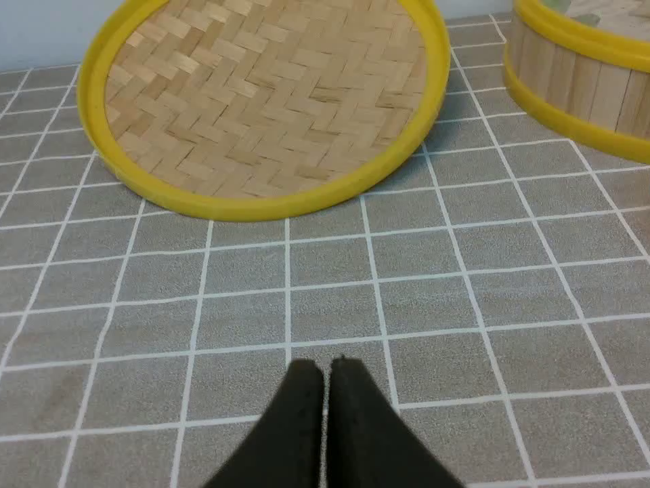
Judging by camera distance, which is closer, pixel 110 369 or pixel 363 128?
pixel 110 369

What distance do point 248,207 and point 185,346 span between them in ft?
0.33

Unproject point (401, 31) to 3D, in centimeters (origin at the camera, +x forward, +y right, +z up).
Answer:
(44.2, 5.4, 15.2)

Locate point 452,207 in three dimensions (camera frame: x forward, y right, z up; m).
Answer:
(0.370, 0.077, 0.022)

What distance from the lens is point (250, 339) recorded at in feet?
0.99

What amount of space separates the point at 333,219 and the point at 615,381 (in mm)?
174

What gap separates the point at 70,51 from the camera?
0.58 m

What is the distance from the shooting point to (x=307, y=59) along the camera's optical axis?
1.515 ft

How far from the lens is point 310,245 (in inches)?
13.91

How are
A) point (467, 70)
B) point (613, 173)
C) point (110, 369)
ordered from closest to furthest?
point (110, 369) → point (613, 173) → point (467, 70)

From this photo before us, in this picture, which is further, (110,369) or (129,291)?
(129,291)

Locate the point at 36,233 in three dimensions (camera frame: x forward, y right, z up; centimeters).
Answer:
(38.2, -18.1, 0.7)

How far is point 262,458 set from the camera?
0.261 ft

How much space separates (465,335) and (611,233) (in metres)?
0.11

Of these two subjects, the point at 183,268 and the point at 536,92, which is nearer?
the point at 183,268

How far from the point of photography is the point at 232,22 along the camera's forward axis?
18.99 inches

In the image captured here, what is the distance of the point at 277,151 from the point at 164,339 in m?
0.16

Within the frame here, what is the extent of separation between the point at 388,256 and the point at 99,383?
163 mm

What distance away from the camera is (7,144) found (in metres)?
0.47

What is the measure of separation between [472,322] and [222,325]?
0.412 feet

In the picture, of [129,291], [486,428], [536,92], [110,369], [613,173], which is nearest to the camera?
[486,428]

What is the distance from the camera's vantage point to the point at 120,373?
29.4cm

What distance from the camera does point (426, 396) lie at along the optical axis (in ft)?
0.89
